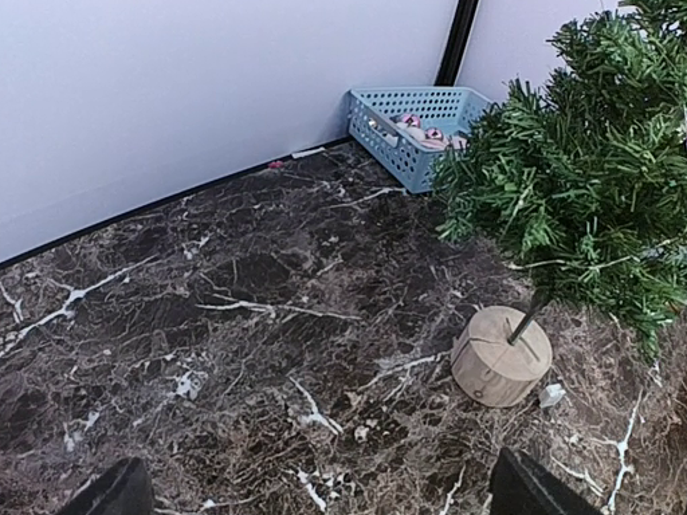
Prompt: Of the spot at (493, 415) and the spot at (353, 125), which one is farther from the camera?
Response: the spot at (353, 125)

Prompt: Of the spot at (12, 144) and the spot at (23, 488), which one is farther from the camera?
Response: the spot at (12, 144)

Prompt: Of the spot at (596, 86) and the spot at (349, 511), which one is farther from the camera?
Response: the spot at (349, 511)

Prompt: How far from the camera would you say the spot at (220, 475) is?
Response: 33 centimeters

Prompt: How far is the spot at (353, 125) to the spot at (220, 475)?
Response: 59 centimeters

Prompt: The spot at (596, 86) is how far from the spot at (349, 511)?
Response: 35 centimeters

